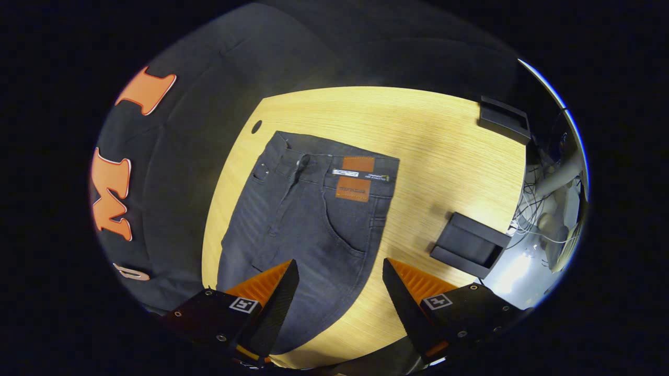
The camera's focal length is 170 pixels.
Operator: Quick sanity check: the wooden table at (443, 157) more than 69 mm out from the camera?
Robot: Yep
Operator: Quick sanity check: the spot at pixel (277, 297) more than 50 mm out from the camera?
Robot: Yep
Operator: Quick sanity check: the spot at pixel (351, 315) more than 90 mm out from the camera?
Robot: Yep
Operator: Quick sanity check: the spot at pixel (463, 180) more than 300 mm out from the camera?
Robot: Nope
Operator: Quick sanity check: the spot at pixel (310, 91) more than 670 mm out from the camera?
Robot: Nope
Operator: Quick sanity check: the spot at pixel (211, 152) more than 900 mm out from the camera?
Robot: Nope
